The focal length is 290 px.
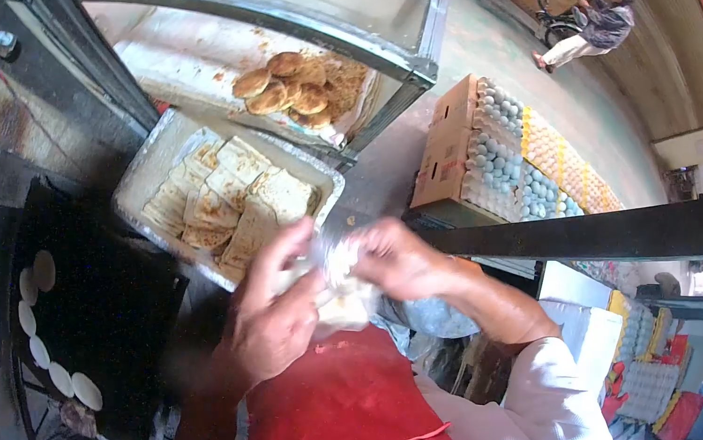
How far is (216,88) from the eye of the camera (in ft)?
2.026

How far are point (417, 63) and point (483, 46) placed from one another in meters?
2.216

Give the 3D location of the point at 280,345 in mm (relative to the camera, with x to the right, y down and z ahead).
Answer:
(-58, 105, 220)

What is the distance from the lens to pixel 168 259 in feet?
2.073

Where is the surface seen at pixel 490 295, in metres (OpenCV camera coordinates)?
(0.159, 0.086, 0.293)

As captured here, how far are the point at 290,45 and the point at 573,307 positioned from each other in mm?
1069

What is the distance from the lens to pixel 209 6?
0.926 feet

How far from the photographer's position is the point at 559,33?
1.739m

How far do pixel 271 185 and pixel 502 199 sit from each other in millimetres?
847

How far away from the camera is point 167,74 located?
0.567 metres

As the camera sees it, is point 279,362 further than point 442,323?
No

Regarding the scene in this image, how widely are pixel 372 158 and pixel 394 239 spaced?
4.284 ft

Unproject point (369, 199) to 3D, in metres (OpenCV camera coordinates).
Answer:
(0.092, -0.107, 1.495)

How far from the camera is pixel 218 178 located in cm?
82.7

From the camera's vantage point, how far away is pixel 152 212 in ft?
2.404

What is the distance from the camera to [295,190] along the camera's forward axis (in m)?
0.890

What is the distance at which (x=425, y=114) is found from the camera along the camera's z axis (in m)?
1.578

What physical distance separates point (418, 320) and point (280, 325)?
2.499 feet

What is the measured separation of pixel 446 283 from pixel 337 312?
0.187 m
